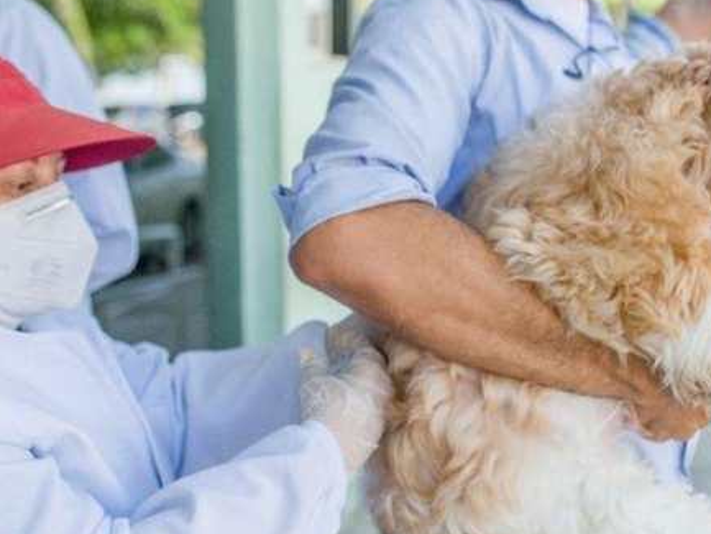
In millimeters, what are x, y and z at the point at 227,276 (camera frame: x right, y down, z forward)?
(-509, 40, 3903)

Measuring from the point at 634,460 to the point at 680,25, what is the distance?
209cm

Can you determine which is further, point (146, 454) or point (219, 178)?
point (219, 178)

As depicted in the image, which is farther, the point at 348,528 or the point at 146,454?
the point at 348,528

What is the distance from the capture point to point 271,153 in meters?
3.93

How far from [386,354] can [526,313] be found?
0.86 feet

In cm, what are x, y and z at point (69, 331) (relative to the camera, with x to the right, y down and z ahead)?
(-51, 11, 175)

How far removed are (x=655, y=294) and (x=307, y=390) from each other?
0.56 m

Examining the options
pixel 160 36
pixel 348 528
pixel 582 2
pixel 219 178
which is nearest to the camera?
pixel 582 2

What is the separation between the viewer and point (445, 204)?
1.84m

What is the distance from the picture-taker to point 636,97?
1559 millimetres

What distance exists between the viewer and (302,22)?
13.6ft

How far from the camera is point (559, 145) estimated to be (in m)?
1.58

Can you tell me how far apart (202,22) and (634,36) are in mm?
1667

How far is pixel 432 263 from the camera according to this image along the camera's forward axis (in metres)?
1.48

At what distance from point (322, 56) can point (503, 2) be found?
3.06 m

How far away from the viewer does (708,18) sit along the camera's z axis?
3153mm

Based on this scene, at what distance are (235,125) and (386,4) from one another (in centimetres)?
205

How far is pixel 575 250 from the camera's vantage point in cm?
148

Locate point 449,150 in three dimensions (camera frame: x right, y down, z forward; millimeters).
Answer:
(161, -200, 1695)

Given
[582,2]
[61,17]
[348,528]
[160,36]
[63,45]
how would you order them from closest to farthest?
[582,2] → [63,45] → [348,528] → [61,17] → [160,36]

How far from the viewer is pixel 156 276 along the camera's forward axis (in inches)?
246

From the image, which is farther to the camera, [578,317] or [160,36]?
[160,36]
